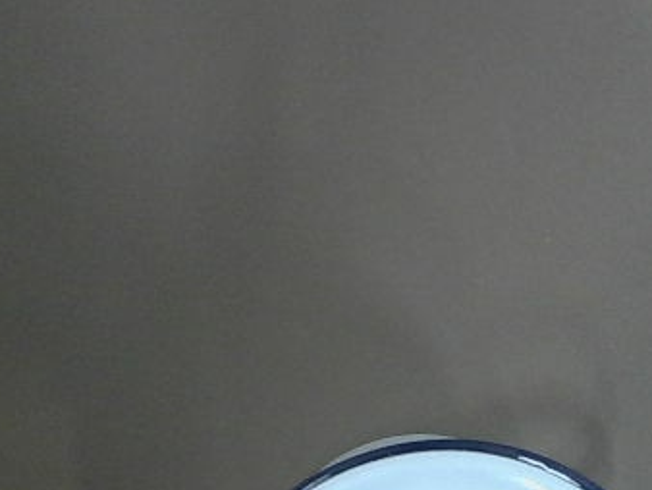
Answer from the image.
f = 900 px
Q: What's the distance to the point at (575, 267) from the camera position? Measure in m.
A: About 0.286 meters.
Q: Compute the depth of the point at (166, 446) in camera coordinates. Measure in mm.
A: About 286 millimeters.
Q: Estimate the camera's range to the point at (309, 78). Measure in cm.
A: About 29.8 centimeters.
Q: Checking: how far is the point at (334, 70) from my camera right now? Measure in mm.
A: About 298 millimeters.
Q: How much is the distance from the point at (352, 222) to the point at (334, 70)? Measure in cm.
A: About 5.0 centimeters.
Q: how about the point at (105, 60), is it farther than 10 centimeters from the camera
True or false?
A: True.
